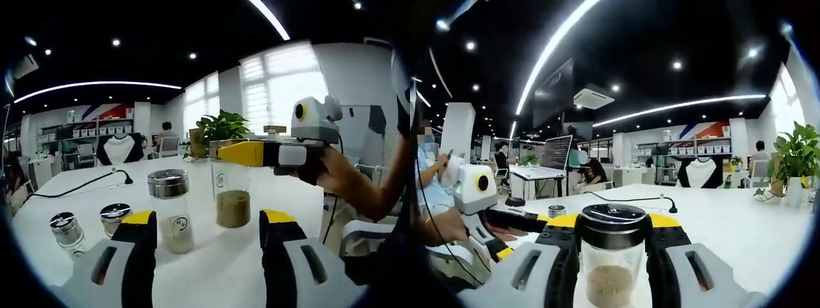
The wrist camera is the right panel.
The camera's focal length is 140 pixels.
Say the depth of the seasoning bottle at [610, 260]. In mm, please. About 78 mm.
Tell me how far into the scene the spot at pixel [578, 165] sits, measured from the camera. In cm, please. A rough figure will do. The depth is 194 cm.
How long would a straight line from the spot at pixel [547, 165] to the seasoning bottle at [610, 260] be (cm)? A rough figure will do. About 93 cm apart.
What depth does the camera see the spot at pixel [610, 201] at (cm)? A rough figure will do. It's about 65 cm away.
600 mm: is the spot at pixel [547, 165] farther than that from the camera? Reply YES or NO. YES
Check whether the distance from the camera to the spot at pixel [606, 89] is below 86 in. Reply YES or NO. NO
